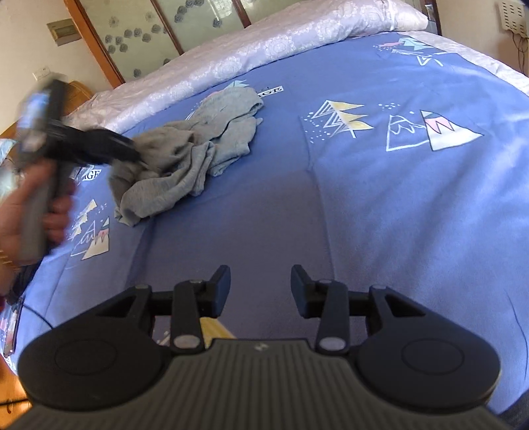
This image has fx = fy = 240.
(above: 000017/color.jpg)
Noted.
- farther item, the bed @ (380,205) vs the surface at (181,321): the bed @ (380,205)
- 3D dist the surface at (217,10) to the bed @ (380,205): 2.094 meters
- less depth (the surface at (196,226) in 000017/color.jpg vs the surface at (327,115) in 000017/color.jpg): the surface at (196,226) in 000017/color.jpg
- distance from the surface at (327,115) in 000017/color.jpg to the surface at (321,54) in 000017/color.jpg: 0.393 meters
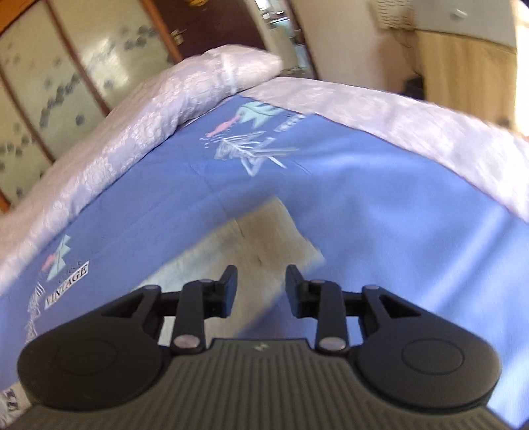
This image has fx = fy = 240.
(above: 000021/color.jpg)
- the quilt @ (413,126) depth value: 0.227 meters
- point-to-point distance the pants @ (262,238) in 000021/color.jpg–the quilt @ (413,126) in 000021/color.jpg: 0.210 meters
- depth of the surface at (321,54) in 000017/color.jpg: 0.590 meters
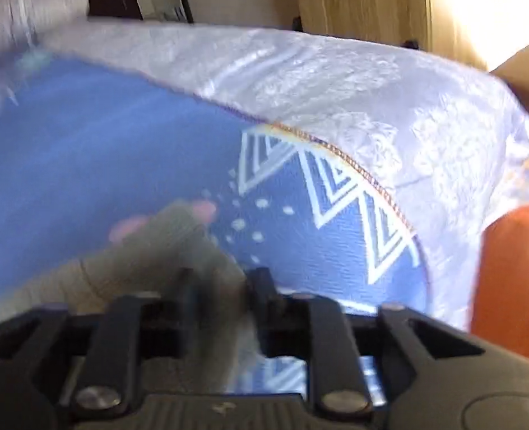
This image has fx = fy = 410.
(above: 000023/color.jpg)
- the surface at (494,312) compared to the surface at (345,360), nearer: the surface at (345,360)
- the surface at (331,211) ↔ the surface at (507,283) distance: 0.663 meters
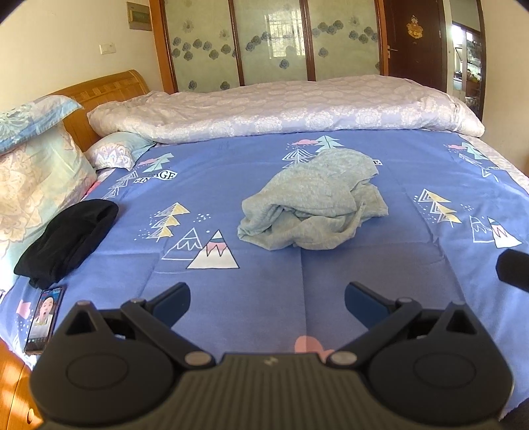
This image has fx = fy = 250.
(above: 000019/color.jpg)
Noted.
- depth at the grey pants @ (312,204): 0.359 meters
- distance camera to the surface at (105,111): 0.930 meters
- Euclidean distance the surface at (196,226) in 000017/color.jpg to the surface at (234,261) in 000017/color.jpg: 0.082 meters
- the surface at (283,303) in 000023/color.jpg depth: 0.102 meters
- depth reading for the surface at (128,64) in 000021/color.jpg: 1.402 meters
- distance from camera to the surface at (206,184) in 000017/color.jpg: 0.339 meters
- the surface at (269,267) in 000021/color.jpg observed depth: 0.188 meters
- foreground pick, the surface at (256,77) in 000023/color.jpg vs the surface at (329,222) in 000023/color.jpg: the surface at (329,222) in 000023/color.jpg
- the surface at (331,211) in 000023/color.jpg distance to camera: 0.192 meters
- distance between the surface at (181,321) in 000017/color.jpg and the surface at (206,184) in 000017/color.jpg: 0.287 meters
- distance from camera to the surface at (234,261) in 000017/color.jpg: 0.227 meters
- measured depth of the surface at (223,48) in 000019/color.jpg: 1.677 meters
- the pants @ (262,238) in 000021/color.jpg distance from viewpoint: 0.213 meters
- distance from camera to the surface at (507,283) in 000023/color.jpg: 0.683 meters
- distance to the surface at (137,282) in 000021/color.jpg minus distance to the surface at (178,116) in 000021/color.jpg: -0.342 meters
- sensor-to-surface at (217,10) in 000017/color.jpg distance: 1.464 meters
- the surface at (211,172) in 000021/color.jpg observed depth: 0.347 meters
